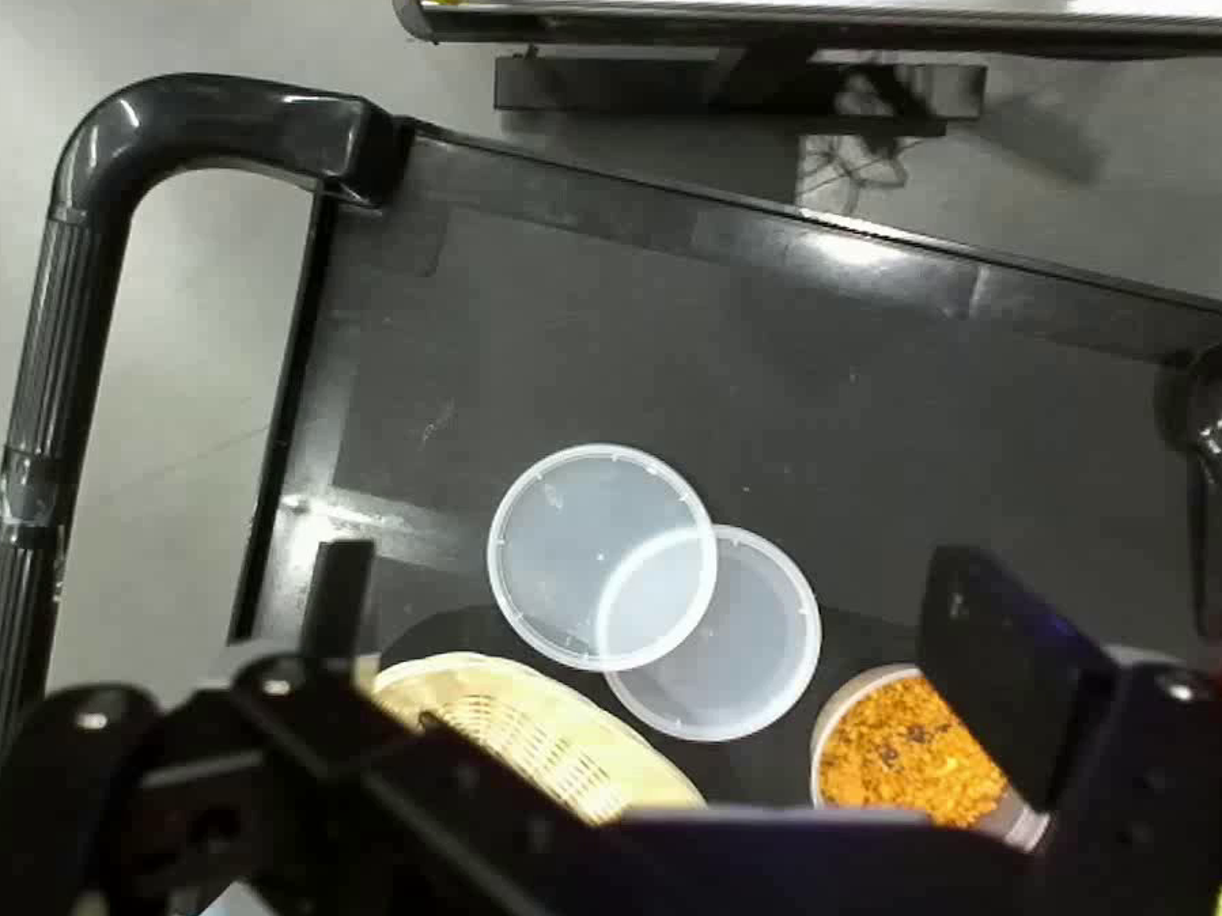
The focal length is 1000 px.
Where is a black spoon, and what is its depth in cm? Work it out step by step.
Position in the image: (1209, 413)
Edges: (1198, 622), (1211, 347)
Size in pixels = √((1211 - 1198)² + (622 - 347)²) = 275 px
Real size ≈ 14.3 cm
Depth = focal length · real size / size in pixels = 1000 · 14.3 / 275 = 52.0 cm
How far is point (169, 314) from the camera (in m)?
1.076
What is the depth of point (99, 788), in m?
0.093
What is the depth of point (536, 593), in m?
0.546
